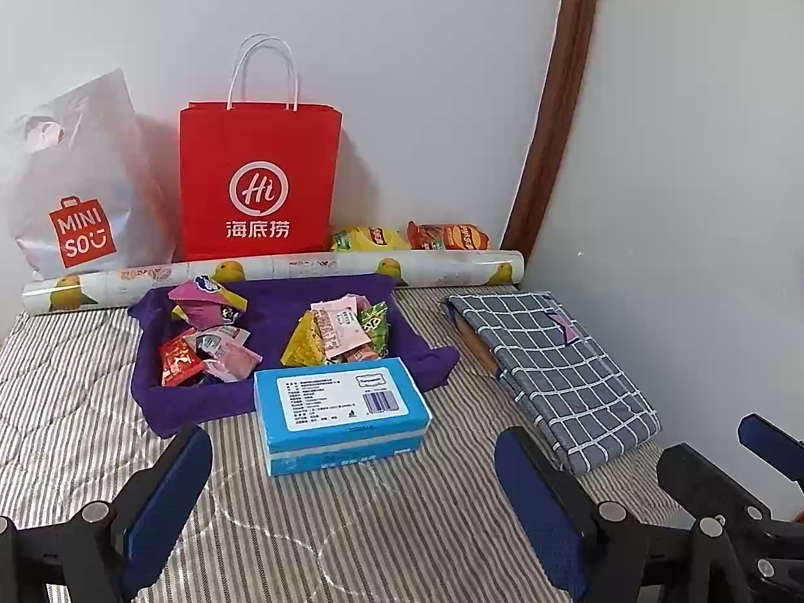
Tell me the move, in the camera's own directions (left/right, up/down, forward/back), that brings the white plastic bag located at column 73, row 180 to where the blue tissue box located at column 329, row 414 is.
34.5cm to the right / 26.8cm down / 5.0cm back
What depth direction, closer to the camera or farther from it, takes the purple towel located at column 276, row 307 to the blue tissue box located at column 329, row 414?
Closer
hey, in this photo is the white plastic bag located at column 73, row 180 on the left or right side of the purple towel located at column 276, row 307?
Left
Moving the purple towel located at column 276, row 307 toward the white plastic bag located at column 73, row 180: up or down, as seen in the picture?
Up
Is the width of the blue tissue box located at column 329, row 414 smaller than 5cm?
No
